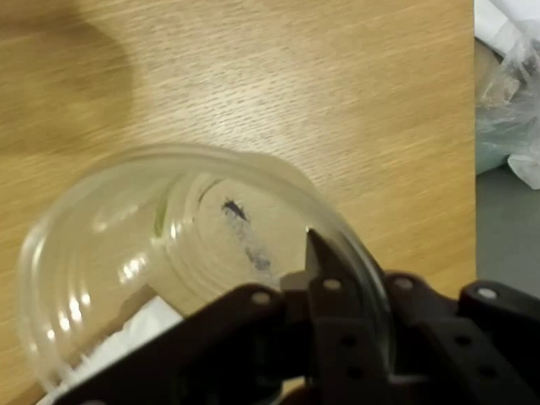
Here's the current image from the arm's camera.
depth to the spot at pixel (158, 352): 9.9 cm.
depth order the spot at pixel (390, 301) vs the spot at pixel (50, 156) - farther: The spot at pixel (50, 156).
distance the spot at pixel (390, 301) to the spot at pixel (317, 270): 2.5 cm.
